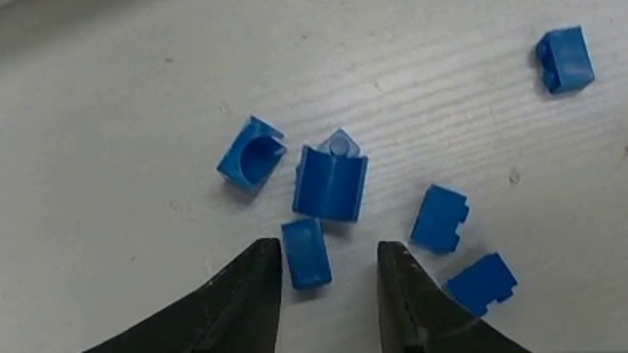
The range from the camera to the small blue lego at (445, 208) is 159 millimeters.
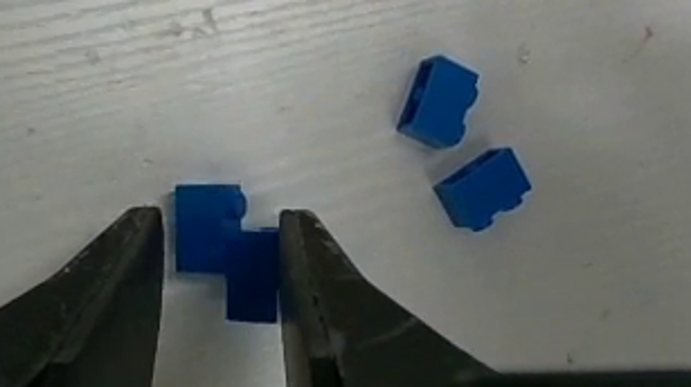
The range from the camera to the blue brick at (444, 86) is 173 millimeters.
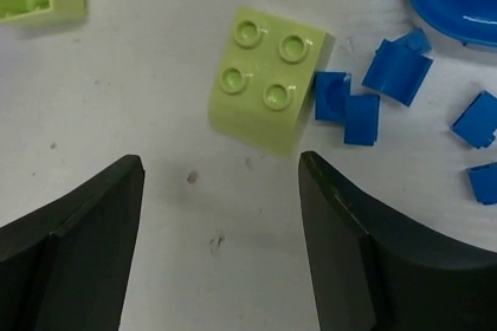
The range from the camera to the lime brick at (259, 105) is 154 millimeters.
